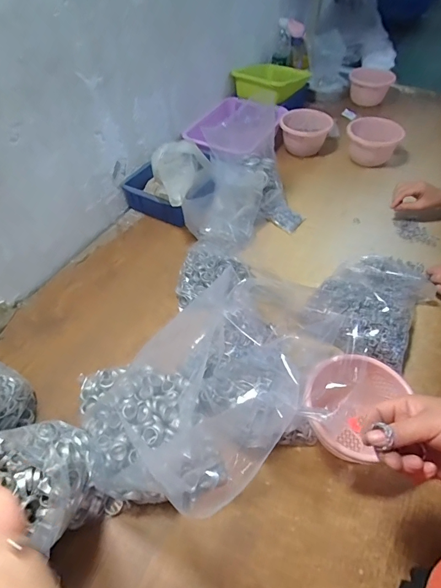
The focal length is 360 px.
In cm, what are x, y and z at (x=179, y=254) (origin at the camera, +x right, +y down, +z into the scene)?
(-9.2, -9.0, 82.5)

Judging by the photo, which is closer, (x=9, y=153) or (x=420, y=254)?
(x=9, y=153)

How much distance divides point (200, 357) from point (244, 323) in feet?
0.316

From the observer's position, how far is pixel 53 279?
2.504ft

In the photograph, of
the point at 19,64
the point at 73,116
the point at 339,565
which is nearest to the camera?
the point at 339,565

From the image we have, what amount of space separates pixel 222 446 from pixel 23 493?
25.0 cm

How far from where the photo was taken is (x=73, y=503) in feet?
1.368

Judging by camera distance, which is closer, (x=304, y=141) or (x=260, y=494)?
(x=260, y=494)

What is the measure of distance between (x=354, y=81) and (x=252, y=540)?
4.025 feet

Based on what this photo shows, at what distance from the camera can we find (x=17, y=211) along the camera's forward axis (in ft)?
2.228

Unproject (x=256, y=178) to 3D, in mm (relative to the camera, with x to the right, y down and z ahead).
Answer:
(81, -260, 815)

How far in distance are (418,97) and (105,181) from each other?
0.924 m

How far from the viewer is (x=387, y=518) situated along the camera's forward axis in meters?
0.485

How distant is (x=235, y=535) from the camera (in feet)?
1.571

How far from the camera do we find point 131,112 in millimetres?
856

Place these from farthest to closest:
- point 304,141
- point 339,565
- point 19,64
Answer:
point 304,141 → point 19,64 → point 339,565

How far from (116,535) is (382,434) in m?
0.369

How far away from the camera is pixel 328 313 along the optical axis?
635mm

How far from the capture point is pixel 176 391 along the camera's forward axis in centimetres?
55.7

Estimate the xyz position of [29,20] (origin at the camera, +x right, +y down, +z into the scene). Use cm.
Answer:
(-30.3, -43.4, 57.1)

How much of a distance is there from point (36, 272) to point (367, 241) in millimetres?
722

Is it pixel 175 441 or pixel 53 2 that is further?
pixel 53 2

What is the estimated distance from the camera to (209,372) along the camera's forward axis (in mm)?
576
